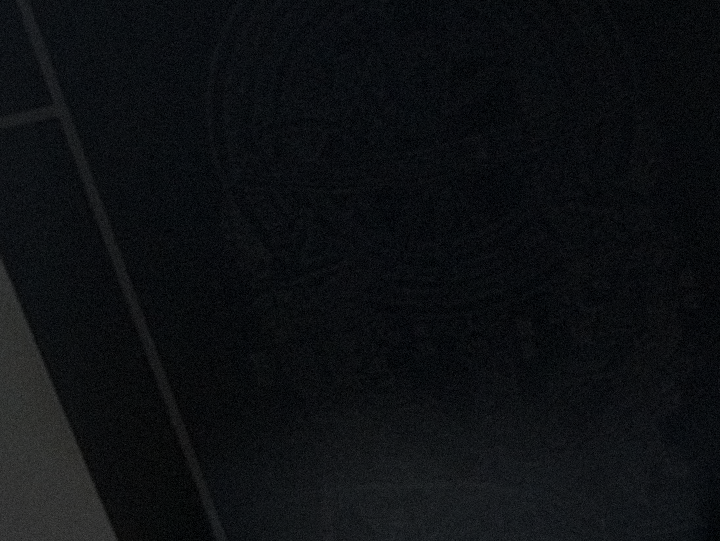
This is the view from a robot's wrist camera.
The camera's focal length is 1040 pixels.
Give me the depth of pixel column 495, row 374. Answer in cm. approx. 8.5 cm
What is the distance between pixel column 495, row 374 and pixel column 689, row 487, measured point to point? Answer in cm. approx. 2.1 cm
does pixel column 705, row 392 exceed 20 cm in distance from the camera nope
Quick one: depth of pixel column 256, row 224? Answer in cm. approx. 8.1 cm
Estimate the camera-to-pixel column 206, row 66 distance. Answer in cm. approx. 7.6 cm
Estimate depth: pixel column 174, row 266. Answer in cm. approx. 8.3 cm
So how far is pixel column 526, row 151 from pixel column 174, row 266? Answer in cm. approx. 2.9 cm
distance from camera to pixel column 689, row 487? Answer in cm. approx. 8.8 cm
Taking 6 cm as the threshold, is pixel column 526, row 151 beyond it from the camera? yep
